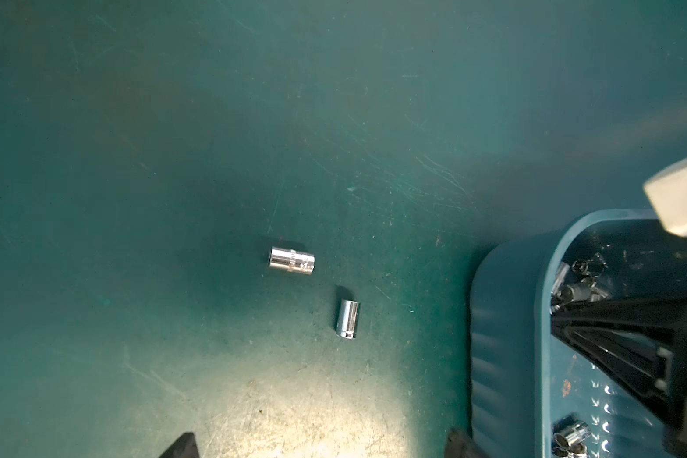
<question>Say how far the tool tip is from the small shiny steel socket seen at (287,259). (Unit: millimetres) Format: JSON</question>
<answer>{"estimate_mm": 86}</answer>
